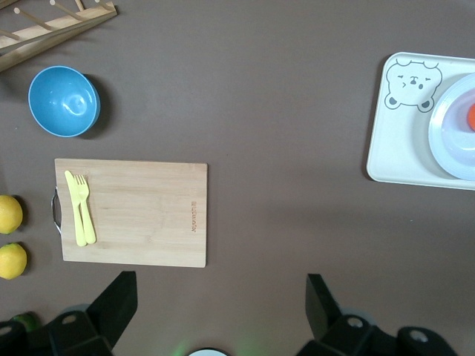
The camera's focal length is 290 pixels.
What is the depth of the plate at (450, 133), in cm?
61.0
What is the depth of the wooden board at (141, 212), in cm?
64.6
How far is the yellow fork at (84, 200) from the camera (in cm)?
64.7
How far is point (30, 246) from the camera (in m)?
0.664
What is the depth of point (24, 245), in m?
0.664
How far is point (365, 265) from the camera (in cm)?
66.3
